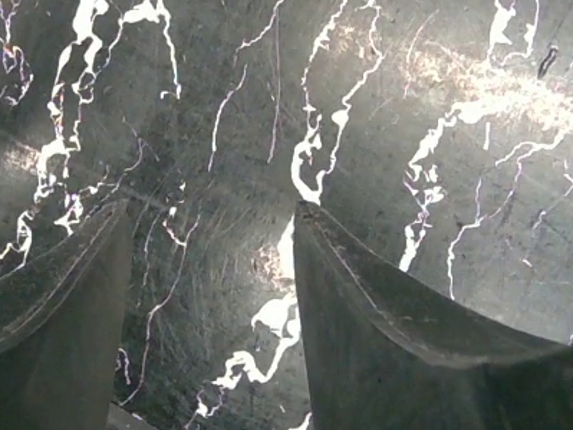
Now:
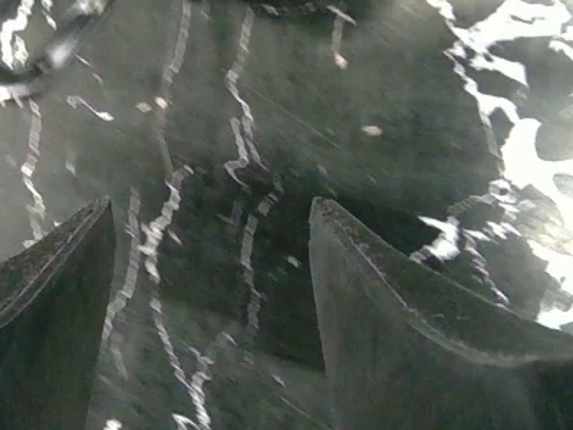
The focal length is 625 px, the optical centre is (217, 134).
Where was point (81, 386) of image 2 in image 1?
on the gripper
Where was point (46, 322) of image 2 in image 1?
on the gripper
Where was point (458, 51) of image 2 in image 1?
out of view
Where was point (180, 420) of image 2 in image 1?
out of view
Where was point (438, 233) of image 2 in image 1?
out of view
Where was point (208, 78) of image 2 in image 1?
out of view
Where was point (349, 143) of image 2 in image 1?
out of view
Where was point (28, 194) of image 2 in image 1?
out of view
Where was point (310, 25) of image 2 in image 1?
out of view
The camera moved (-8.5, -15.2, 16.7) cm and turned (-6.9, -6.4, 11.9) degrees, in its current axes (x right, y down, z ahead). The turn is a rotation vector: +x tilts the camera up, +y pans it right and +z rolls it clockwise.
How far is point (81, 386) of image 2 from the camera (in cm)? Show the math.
Match in image 1: it moves with the camera, so can't triangulate
Depth by eye ≈ 11.1 cm
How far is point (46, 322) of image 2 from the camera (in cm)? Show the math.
Match in image 1: it moves with the camera, so can't triangulate
Depth by eye ≈ 8.9 cm
